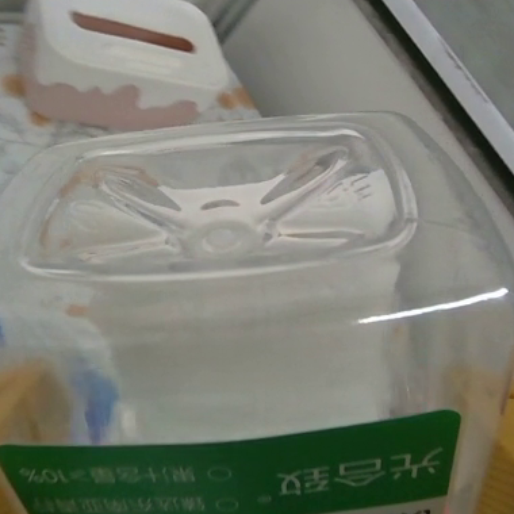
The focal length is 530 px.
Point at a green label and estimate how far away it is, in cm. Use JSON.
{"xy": [380, 470], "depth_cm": 5.7}
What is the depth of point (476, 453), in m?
0.062
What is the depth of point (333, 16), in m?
0.739
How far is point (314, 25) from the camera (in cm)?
76.1
